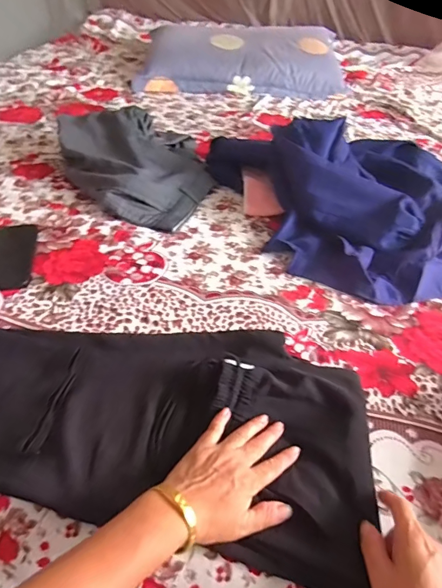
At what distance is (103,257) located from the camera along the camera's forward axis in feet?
2.216

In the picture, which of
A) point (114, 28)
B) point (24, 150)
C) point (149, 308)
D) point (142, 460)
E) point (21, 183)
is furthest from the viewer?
point (114, 28)

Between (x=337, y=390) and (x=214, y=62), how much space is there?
1178mm

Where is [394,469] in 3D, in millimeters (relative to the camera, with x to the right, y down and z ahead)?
(188, 191, 436)

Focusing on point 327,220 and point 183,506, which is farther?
point 327,220

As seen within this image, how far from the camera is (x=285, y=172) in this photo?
2.418 ft

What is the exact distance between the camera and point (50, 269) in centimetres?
64.7

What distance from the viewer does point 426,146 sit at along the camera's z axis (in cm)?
108.9

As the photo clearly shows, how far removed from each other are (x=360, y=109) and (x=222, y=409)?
114.2 centimetres

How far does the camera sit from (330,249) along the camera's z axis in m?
0.696

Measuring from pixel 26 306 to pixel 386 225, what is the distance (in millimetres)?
587

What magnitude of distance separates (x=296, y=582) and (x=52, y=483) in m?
0.247

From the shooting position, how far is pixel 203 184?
81.2 cm

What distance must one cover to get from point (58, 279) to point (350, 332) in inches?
17.95

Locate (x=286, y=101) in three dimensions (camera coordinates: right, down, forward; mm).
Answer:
(204, -605, 1259)

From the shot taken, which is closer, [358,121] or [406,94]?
[358,121]

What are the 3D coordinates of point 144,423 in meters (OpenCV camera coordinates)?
(-0.087, 0.146, 0.453)

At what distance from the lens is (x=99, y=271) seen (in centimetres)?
65.2

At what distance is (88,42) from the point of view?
1.526 m

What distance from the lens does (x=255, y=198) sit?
0.820 m

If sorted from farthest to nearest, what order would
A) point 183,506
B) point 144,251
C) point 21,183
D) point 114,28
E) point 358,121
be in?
point 114,28 → point 358,121 → point 21,183 → point 144,251 → point 183,506

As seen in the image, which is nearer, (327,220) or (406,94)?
(327,220)

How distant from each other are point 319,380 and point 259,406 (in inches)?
3.25
